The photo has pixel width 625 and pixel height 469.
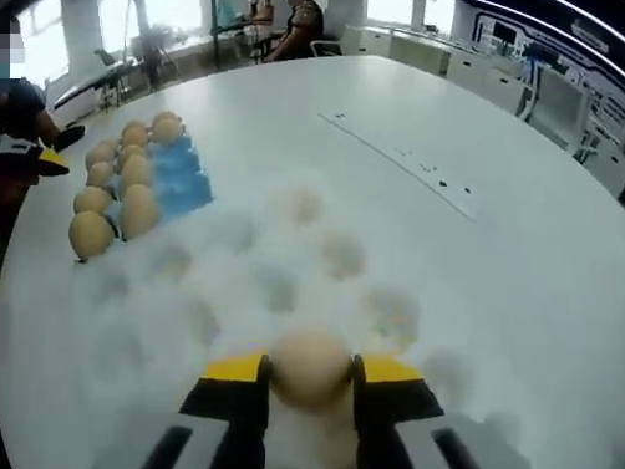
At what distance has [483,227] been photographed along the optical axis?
0.23m

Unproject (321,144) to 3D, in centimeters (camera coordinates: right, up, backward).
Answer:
(1.2, 11.5, -32.4)

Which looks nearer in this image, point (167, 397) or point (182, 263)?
point (167, 397)

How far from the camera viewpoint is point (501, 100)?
161.7cm

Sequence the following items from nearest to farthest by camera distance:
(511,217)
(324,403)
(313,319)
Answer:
(324,403) < (313,319) < (511,217)

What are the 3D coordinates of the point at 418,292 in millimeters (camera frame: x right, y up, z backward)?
(67, -37, -153)

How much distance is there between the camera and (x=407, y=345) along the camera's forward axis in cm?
13.1

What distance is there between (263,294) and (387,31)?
3.40 m

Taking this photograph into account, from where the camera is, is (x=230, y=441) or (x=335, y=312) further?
(x=335, y=312)

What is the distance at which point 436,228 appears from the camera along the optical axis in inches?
9.09

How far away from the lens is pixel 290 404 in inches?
4.07

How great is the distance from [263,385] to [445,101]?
2.185ft

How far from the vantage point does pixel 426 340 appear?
132 mm

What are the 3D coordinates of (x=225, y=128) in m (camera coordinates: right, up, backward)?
(-0.130, 0.160, -0.358)

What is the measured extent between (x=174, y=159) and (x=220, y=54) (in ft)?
6.38

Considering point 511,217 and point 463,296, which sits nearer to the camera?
point 463,296

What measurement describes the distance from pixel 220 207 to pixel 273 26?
2779mm

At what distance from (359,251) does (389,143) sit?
0.22 metres

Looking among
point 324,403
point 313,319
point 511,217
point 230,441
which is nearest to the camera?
point 230,441

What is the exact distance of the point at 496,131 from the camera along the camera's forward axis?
0.43 metres

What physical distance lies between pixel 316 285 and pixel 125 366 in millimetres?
132

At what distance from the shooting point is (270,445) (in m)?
0.09

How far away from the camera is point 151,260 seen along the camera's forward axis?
0.16 metres
